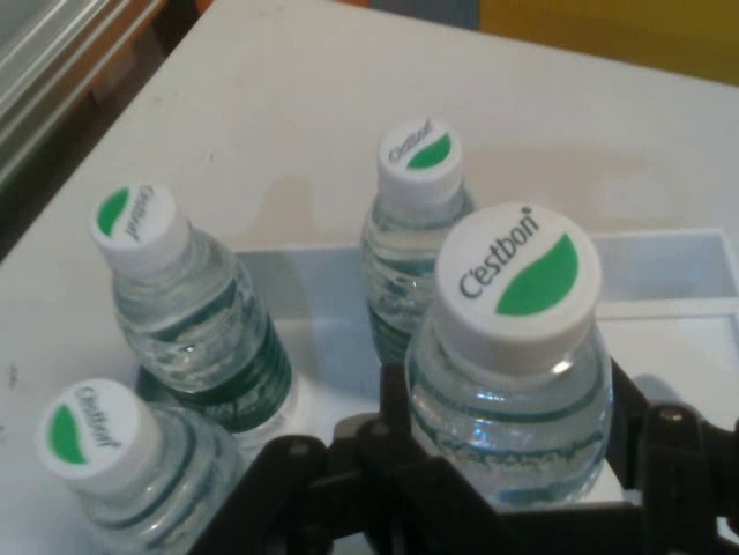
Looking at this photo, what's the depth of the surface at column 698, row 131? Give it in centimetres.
around 49.7cm
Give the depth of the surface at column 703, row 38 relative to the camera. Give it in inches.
around 23.0in
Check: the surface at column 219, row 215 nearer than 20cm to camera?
no
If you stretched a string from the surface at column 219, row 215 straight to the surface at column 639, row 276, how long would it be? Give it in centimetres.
around 27.3cm
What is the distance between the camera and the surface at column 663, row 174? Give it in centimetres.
around 47.8cm
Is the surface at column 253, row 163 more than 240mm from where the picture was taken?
yes
